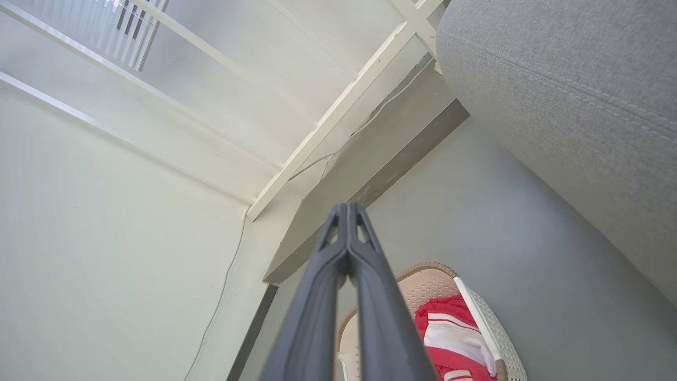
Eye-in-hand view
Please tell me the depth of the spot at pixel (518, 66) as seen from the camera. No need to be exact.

The distance between the lens and the spot at pixel (518, 66) is 24 centimetres.

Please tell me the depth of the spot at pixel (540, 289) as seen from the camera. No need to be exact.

The distance between the lens and the spot at pixel (540, 289) is 40 centimetres.

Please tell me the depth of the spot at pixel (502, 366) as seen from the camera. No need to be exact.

The distance between the lens and the spot at pixel (502, 366) is 28 centimetres.

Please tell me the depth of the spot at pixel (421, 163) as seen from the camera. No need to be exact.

The distance between the lens and the spot at pixel (421, 163) is 76 centimetres.

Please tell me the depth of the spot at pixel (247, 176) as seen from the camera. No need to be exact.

The distance between the lens and the spot at pixel (247, 176) is 102 centimetres.

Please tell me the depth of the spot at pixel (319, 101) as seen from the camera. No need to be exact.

The distance between the lens and the spot at pixel (319, 101) is 101 centimetres.

